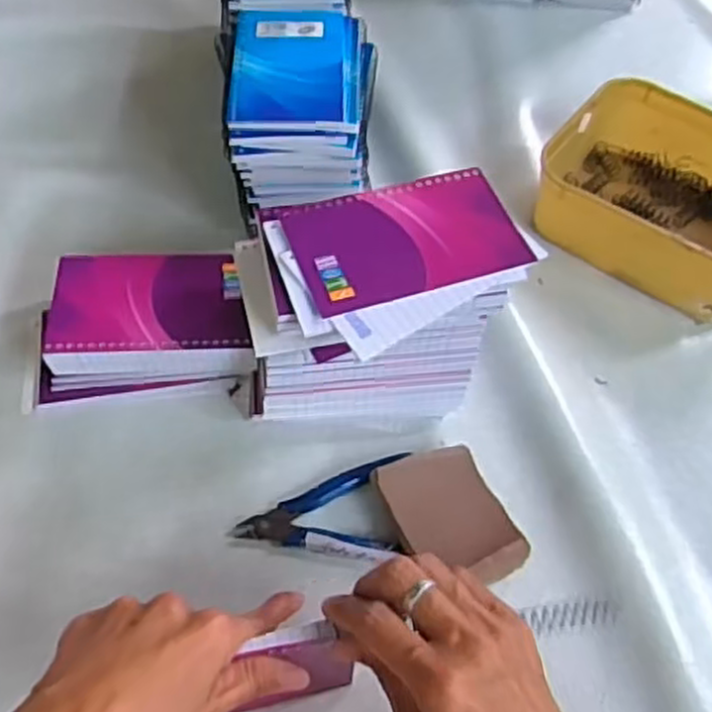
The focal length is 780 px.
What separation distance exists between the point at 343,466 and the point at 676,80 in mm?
545

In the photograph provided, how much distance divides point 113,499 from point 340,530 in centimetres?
14.1

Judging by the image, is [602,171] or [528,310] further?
[602,171]

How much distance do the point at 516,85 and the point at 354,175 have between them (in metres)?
0.266

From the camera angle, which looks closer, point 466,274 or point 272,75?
point 466,274

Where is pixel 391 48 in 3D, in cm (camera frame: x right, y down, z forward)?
(3.7, -30.9, 77.3)

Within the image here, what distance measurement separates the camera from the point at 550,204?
601mm

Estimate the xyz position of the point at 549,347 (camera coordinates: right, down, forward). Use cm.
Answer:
(14.3, -0.7, 57.0)

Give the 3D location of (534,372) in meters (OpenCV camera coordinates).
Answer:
(0.126, 0.011, 0.545)

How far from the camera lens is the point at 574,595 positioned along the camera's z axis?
460 mm

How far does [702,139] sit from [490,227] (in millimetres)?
322

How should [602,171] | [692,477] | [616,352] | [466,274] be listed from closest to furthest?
[466,274] < [692,477] < [616,352] < [602,171]

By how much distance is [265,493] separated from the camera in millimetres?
493

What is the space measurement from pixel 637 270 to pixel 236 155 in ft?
1.025

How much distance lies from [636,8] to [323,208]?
592mm

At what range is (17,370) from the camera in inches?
21.18

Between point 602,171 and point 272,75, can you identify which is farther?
point 602,171

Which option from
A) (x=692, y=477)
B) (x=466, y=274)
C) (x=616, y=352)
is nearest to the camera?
(x=466, y=274)

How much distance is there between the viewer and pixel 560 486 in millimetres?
499

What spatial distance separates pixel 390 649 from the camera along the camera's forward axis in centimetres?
32.6

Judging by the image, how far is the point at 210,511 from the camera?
484 millimetres

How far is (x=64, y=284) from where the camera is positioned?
1.690 feet

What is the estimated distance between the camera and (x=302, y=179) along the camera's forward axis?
0.580 m
